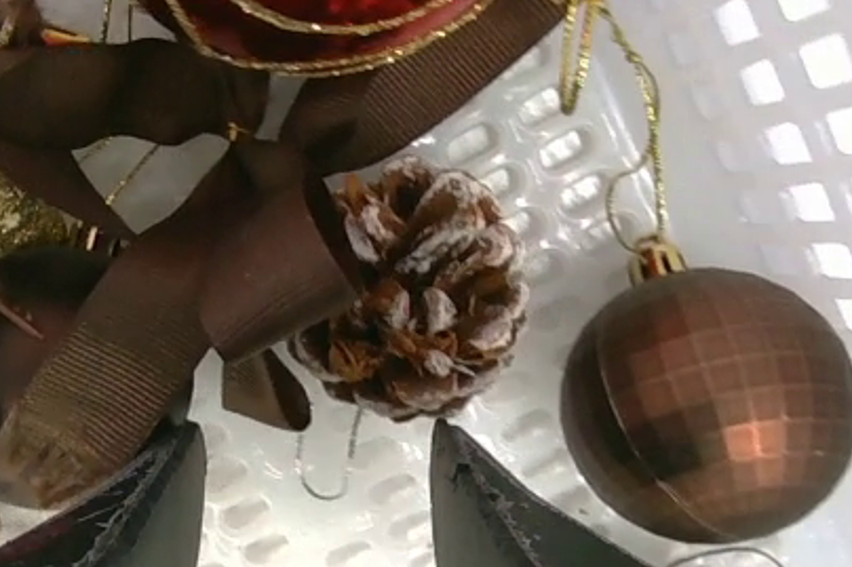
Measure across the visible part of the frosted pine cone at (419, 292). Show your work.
Actual span ~ 4.4 cm
Edges: (382, 412), (458, 170)
Span in pixels = sqrt((458 - 382)**2 + (412 - 170)**2) = 254 px
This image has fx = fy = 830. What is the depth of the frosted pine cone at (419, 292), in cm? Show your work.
Distance from the camera = focal length * actual span / span in pixels = 830 * 4.4 / 254 = 14.4 cm
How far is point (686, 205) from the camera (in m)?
0.17
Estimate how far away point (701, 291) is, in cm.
13.3
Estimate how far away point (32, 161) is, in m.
0.14
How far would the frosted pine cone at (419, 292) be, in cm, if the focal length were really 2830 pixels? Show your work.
Distance from the camera = focal length * actual span / span in pixels = 2830 * 4.4 / 254 = 49.0 cm
